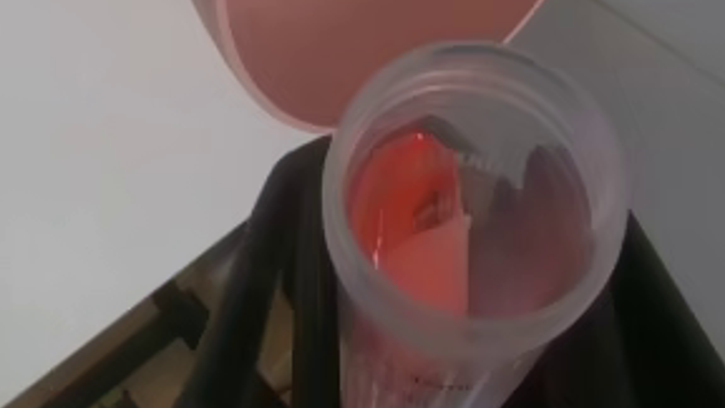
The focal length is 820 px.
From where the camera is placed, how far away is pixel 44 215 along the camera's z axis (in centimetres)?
30.2

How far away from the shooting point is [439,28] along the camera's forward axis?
28.8 cm

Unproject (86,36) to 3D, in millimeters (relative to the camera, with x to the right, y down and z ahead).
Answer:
(-89, -54, 265)

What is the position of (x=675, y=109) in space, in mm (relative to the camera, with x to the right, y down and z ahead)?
(169, -51, 440)

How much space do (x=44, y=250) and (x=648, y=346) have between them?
10.72 inches

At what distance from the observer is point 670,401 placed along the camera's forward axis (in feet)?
0.270

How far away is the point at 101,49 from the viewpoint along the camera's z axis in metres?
0.271

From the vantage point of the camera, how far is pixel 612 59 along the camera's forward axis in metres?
0.455

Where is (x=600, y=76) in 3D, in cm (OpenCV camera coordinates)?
(13.9, -7.4, 47.6)

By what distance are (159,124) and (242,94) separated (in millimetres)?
38

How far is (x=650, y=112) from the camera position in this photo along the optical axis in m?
0.458

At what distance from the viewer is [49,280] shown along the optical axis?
0.326m

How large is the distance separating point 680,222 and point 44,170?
378 mm

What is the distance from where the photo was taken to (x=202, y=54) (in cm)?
30.3

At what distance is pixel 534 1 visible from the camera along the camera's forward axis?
284 mm
